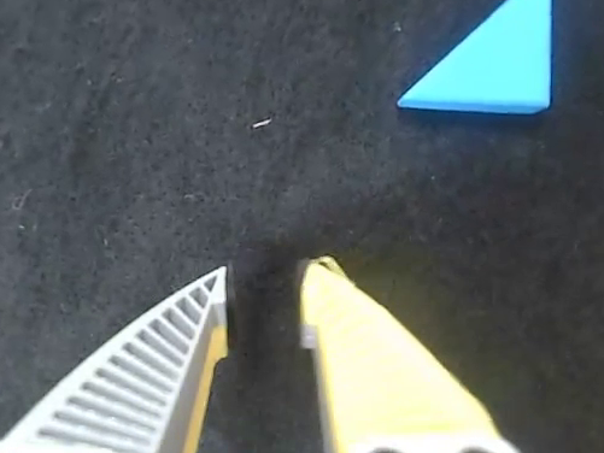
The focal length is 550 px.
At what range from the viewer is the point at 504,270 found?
14.1 centimetres

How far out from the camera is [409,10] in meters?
0.134

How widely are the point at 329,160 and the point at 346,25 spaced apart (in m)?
0.033

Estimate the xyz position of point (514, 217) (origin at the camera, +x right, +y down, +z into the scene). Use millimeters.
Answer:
(52, -2, 140)

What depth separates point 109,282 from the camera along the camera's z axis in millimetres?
132

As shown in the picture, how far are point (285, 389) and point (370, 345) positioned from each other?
0.048 metres

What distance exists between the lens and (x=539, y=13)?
12.8 centimetres

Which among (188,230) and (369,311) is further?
(188,230)

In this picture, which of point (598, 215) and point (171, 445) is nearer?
point (171, 445)

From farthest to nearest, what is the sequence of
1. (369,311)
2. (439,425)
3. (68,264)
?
(68,264) → (369,311) → (439,425)

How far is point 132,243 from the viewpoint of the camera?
0.131 metres

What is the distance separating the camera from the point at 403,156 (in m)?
0.136

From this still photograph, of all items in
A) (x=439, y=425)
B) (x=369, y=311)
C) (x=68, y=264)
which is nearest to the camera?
(x=439, y=425)

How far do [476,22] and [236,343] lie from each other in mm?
98

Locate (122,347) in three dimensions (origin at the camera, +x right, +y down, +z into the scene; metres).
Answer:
(-0.032, 0.022, 0.098)

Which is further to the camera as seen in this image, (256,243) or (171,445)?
(256,243)

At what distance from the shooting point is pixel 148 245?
0.433ft

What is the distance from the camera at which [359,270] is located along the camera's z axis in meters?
0.137

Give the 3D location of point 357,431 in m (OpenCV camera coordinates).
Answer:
(0.007, 0.028, 0.077)

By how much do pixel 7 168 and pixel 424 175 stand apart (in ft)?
0.333

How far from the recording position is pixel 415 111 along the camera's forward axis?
0.136m

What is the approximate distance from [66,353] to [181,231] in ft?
0.133

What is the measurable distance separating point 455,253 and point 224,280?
0.188 ft
